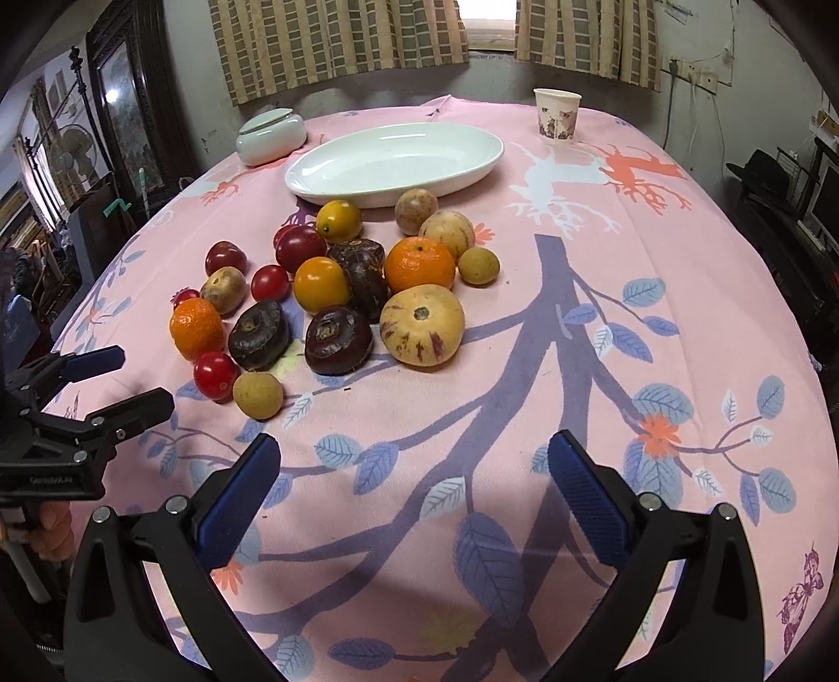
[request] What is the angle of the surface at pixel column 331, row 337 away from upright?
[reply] 80°.
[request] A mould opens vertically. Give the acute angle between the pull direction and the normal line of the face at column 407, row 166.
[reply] 0°.
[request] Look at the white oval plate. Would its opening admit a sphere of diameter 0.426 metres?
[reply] Nope.
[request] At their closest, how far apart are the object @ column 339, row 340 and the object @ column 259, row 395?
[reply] 0.020 metres.
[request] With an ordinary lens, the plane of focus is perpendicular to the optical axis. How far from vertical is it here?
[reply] 52°.
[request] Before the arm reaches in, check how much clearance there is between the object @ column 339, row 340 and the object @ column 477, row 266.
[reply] 0.073 metres.
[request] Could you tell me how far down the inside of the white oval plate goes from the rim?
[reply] 0.031 metres.
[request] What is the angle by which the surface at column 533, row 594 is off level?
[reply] 0°.
